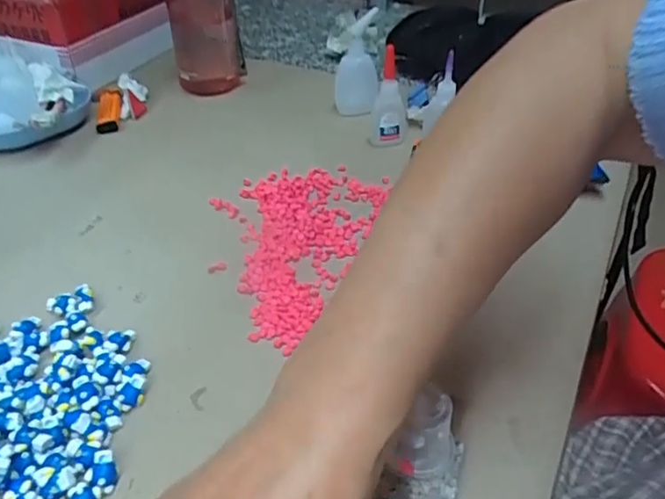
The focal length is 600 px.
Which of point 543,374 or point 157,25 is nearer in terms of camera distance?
point 543,374

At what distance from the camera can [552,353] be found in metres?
0.40

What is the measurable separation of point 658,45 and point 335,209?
0.962ft

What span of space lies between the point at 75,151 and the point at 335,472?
1.772ft

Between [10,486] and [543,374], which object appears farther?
[543,374]

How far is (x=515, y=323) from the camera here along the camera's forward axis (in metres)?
0.42

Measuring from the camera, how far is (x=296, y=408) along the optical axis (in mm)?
226

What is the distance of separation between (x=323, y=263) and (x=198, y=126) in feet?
1.03

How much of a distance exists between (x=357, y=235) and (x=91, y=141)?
13.27 inches

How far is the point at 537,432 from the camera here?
0.35m

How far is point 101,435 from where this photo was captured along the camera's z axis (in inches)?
13.09

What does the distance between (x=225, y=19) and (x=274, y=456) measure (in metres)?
0.59

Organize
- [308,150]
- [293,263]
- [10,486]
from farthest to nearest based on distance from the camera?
[308,150] → [293,263] → [10,486]

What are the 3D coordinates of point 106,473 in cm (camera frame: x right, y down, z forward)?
(-12.2, 12.1, 31.6)

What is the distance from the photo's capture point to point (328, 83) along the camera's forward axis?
0.77 m

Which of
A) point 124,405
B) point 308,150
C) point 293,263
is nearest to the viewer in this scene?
point 124,405

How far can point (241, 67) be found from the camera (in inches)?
28.84

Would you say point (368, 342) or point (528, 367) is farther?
point (528, 367)

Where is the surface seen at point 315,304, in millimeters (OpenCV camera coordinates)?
(-12, 39, 426)

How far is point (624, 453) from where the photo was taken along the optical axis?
447mm

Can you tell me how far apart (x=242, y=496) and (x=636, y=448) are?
1.163 feet

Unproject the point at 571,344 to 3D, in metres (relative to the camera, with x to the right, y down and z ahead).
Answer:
(0.158, 0.063, 0.408)

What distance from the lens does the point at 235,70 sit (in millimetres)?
730
